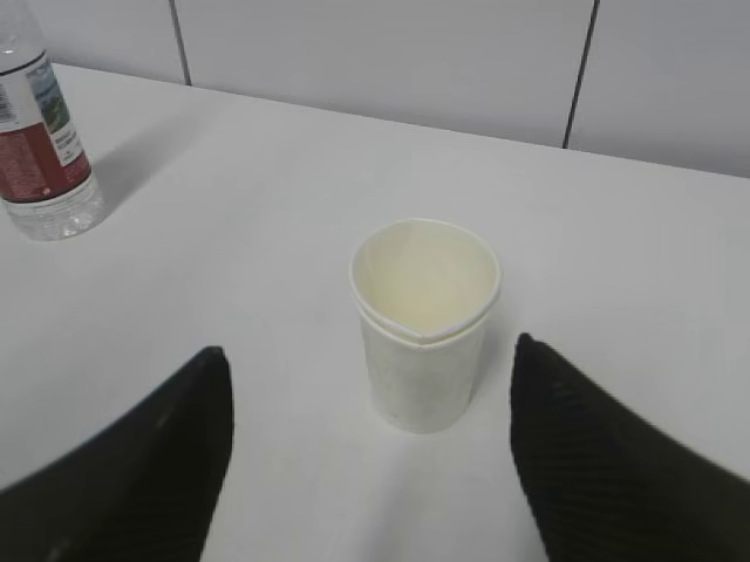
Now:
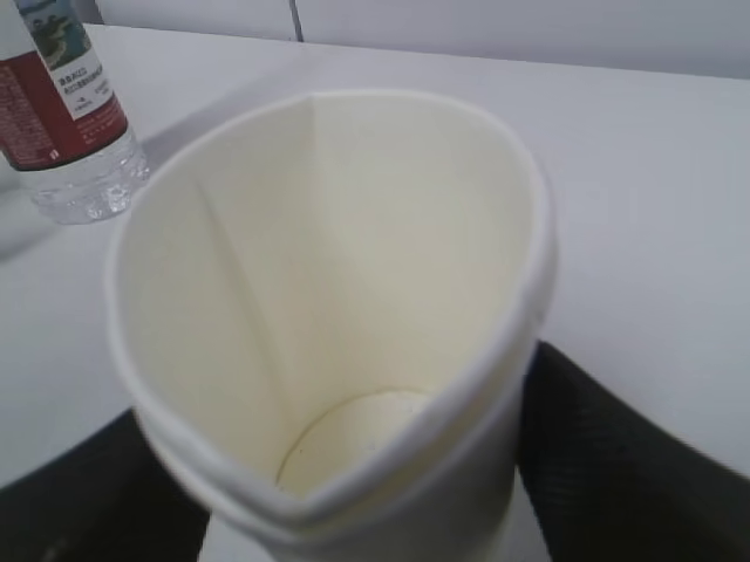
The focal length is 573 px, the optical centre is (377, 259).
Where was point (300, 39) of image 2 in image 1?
[189, 82]
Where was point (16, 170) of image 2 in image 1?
[10, 202]
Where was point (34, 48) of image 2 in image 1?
[42, 120]
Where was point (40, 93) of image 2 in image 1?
[42, 149]
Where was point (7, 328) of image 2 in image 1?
[29, 315]
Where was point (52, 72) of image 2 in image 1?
[51, 135]
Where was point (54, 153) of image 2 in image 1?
[46, 190]
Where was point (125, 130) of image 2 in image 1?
[90, 171]
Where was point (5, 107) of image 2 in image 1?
[15, 159]
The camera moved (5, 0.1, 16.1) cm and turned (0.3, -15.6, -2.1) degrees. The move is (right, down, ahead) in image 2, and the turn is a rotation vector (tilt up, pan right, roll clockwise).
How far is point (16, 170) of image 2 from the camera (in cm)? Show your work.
Match in image 1: (10, 202)
Lens distortion: small
Corrected for the turn = (10, 202) rotated by (-0.3, 15.6, 2.1) degrees = (203, 202)
Disparity in x = 203 − 16 = 187 px
Pixels from centre = 203 − 377 = -174 px
Depth = (focal length × move right − pixels from centre × move ahead) / disparity = (573 × 5 − (-174) × 16.1) / 187 = (2865 − (-2801.4)) / 187 = 5666.4 / 187 = 30.3 cm
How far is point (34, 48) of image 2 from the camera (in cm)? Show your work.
Match in image 1: (42, 120)
Lens distortion: small
Corrected for the turn = (42, 120) rotated by (-0.3, 15.6, 2.1) degrees = (231, 130)
Disparity in x = 231 − 34 = 197 px
Pixels from centre = 231 − 377 = -146 px
Depth = (focal length × move right − pixels from centre × move ahead) / disparity = (573 × 5 − (-146) × 16.1) / 197 = (2865 − (-2350.6)) / 197 = 5215.6 / 197 = 26.5 cm
